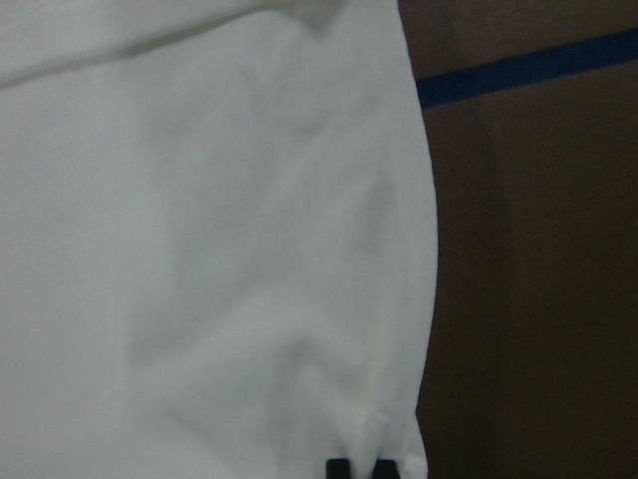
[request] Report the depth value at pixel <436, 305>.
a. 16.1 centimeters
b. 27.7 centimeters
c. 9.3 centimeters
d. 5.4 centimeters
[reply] a
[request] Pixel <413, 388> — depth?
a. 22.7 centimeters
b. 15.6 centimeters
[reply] b
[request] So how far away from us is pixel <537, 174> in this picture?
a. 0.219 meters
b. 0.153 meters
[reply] b
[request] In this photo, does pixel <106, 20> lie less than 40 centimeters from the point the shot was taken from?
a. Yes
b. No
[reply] a
